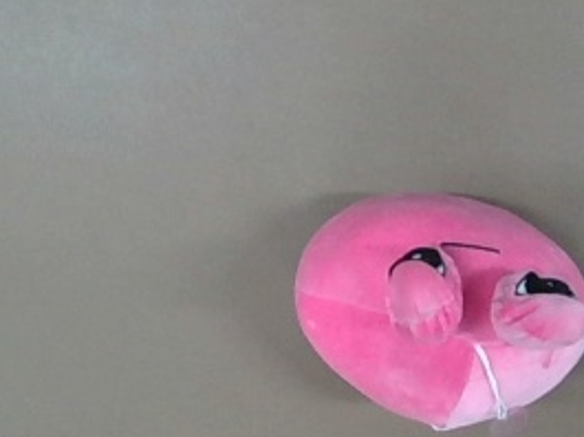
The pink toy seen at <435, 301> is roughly 16.8 cm across.
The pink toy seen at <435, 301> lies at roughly 44.9 cm from the camera.
